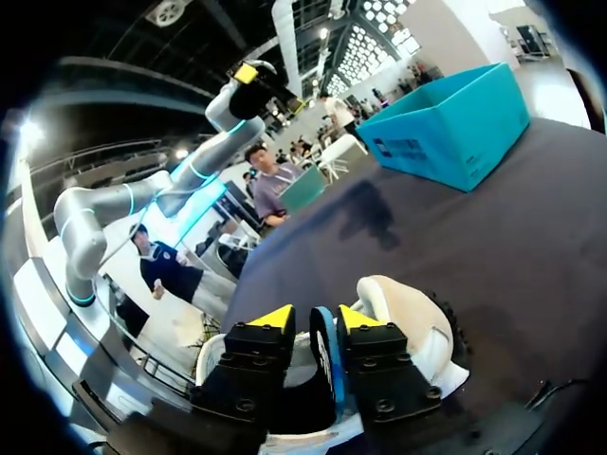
Question: Is distance camera to point (382, 200) smaller than 30 cm?
(a) Yes (b) No
Answer: b

Question: I wonder if point (362, 336) is further away from the camera than point (419, 273).
(a) Yes (b) No
Answer: b

Question: i need the depth for point (204, 165)
(a) 72.8 cm (b) 50.8 cm (c) 35.5 cm (d) 104.1 cm
Answer: b

Question: i need the depth for point (335, 230)
(a) 66.5 cm (b) 46.2 cm (c) 32.1 cm (d) 22.3 cm
Answer: b

Question: For this image, is point (331, 84) less than 1000 cm away from the camera?
(a) No (b) Yes
Answer: b

